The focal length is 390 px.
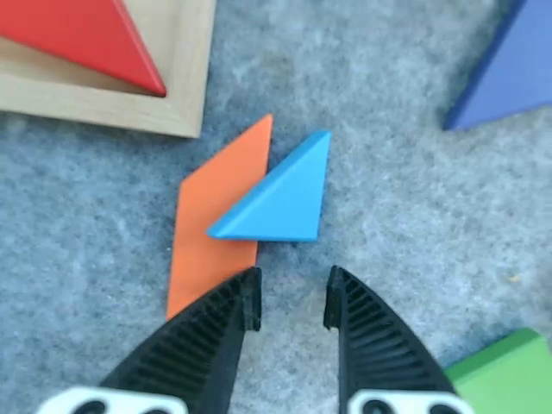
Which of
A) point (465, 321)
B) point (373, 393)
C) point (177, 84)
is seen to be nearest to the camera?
point (373, 393)

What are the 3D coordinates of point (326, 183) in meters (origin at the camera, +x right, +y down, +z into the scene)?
(0.013, -0.008, 0.125)

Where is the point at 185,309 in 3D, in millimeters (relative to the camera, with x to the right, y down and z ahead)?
(-25, 25, 98)

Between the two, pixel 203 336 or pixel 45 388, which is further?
pixel 45 388

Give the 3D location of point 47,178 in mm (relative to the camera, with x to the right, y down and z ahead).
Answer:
(-74, -9, 120)

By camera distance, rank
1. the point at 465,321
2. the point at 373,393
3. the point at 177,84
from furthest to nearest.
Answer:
the point at 465,321, the point at 177,84, the point at 373,393

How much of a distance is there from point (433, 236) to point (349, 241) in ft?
0.091

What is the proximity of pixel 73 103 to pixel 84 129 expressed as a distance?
1.2cm

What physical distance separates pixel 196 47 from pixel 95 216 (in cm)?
6.0

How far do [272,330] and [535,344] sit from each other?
0.279ft

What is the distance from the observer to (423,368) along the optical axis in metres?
0.083

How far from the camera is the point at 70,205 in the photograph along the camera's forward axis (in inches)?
4.79

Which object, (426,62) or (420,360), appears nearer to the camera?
(420,360)

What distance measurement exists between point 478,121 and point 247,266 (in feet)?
0.269

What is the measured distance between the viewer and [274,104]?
121 mm

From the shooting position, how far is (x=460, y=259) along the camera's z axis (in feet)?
0.427

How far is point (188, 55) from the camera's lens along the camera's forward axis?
0.112 m

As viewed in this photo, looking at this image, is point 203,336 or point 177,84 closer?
point 203,336

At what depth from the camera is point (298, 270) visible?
5.02 inches

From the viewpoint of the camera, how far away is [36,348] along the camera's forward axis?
4.96 inches

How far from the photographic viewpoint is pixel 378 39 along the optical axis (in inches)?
4.75

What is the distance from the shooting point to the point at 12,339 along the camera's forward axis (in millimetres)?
125

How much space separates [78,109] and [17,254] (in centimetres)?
5.1
